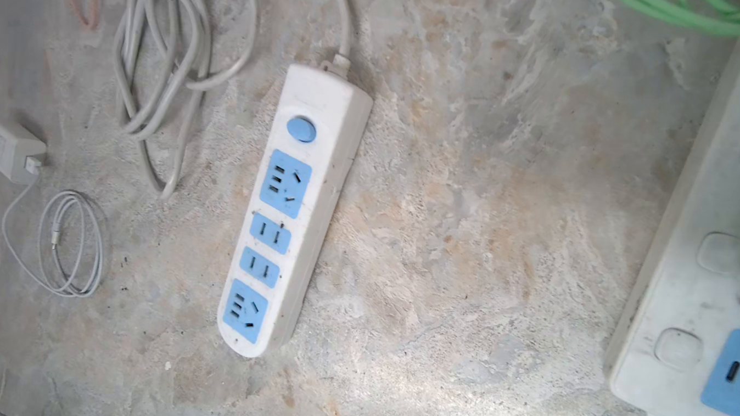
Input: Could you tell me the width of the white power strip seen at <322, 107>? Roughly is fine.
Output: 0.06 meters.
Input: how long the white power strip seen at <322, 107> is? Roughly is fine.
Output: 0.19 meters.
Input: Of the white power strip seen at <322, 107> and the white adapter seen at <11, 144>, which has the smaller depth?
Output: The white power strip.
